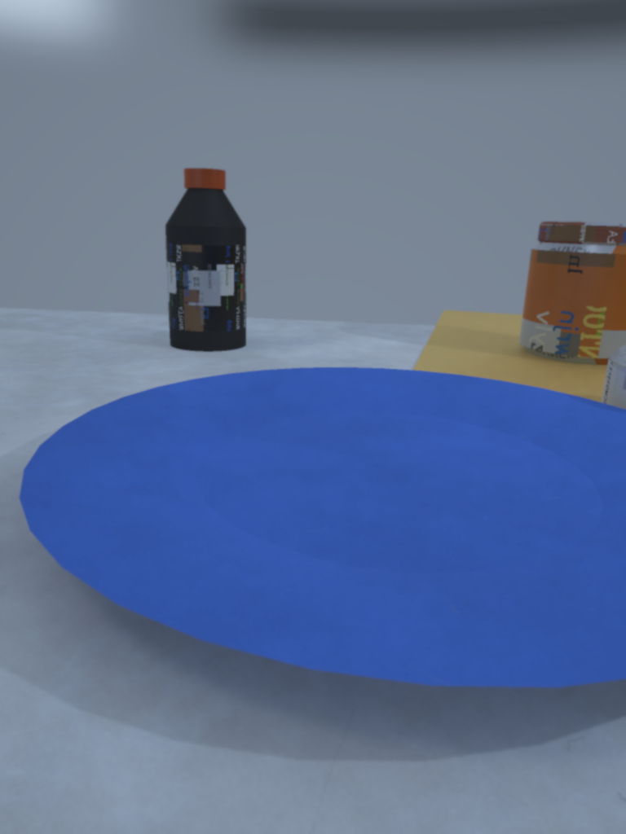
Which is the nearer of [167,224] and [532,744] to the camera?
[532,744]

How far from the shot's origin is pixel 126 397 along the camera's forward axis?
0.276 m

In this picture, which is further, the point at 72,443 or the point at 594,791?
the point at 72,443

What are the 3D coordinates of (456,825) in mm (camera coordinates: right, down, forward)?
(23, 66, 99)

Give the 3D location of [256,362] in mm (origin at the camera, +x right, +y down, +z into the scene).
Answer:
(-39, -38, 426)

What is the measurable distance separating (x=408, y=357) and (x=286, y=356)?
0.091 m

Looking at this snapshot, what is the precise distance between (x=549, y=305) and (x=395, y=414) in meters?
0.214

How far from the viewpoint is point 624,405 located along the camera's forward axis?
0.964 feet

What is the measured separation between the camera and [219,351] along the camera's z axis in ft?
1.499

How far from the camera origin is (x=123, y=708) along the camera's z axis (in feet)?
0.397

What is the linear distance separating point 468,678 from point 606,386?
0.244 m

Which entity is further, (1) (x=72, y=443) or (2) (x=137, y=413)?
(2) (x=137, y=413)

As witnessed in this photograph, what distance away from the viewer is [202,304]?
1.456 feet

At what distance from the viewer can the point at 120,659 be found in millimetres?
135

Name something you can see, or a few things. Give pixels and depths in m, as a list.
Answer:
- plate (354,521): 0.189 m

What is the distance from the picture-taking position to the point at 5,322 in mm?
548

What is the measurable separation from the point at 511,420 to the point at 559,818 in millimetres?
201

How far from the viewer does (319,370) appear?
0.342m
